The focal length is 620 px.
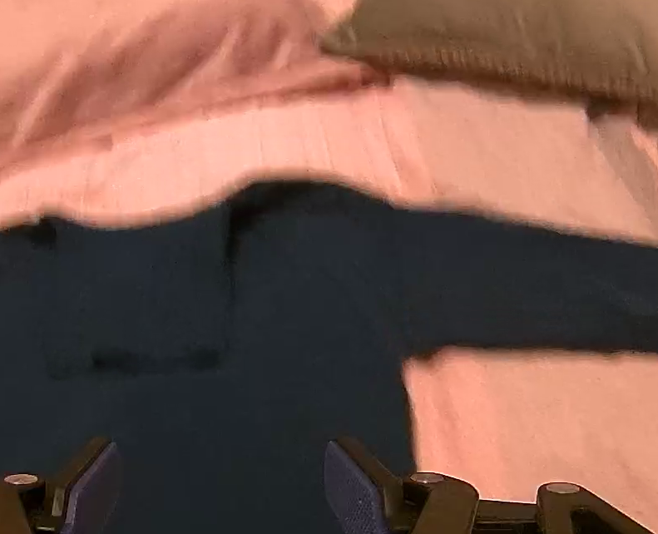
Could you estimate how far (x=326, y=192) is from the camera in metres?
0.557

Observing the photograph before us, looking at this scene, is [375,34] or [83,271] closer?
[83,271]

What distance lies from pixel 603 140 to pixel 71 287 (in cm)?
53.5

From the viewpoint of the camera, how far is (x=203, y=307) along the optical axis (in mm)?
486

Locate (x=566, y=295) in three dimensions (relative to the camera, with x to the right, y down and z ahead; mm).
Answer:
(187, 20, 459)

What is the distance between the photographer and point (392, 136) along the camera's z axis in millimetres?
620

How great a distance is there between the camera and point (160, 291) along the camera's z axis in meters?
0.497

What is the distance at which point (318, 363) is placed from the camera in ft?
1.466

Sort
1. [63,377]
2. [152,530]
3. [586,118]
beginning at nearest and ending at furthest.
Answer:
[152,530]
[63,377]
[586,118]

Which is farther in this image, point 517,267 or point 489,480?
point 517,267

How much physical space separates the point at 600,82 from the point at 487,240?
0.233 m

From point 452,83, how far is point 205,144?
0.913 feet

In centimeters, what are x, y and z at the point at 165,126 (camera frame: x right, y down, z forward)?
(-18.0, -16.0, 66.6)

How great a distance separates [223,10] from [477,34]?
0.286m

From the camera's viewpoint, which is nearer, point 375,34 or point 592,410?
point 592,410

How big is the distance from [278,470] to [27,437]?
202mm

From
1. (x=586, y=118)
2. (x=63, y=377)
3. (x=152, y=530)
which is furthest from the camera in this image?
(x=586, y=118)

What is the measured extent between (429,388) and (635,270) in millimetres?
199

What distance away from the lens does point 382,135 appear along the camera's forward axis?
624mm

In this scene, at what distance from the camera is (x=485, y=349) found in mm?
449

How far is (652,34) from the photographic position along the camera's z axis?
1.756ft

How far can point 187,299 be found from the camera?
49.1 centimetres

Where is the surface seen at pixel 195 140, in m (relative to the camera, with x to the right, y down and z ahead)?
(-0.140, -0.136, 0.643)
